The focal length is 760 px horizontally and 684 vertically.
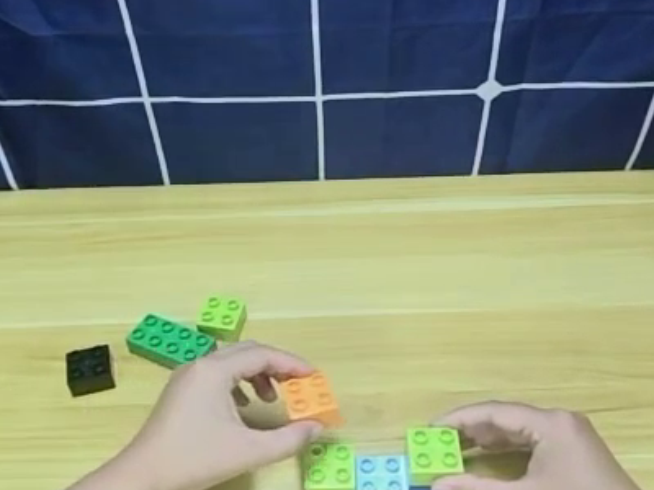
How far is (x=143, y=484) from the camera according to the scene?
0.424m

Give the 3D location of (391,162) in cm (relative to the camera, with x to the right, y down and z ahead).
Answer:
(6.5, -9.2, 75.5)

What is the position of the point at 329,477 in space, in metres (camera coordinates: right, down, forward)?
(0.002, 0.156, 0.489)

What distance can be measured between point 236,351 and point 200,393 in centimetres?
3.8

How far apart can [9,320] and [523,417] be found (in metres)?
0.400

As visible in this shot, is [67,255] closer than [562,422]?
No

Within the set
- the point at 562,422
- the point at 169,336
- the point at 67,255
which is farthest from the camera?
the point at 67,255

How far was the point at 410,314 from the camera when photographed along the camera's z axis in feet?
2.012

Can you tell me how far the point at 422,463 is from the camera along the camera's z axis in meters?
0.477

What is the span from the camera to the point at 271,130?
0.710 m

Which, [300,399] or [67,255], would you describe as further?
[67,255]

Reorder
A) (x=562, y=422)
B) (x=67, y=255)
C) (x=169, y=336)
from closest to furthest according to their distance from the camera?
(x=562, y=422) < (x=169, y=336) < (x=67, y=255)

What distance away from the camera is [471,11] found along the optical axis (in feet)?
2.008

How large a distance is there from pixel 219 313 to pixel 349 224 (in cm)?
15.2

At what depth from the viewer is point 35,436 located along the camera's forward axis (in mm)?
559

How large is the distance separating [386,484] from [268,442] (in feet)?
0.317

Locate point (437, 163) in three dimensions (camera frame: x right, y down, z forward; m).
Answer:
(0.110, -0.091, 0.749)

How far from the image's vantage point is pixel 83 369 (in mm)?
582

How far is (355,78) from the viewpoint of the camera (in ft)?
2.155

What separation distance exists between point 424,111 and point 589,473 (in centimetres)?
38.0

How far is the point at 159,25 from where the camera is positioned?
0.612m

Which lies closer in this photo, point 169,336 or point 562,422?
point 562,422

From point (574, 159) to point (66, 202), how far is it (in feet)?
1.654
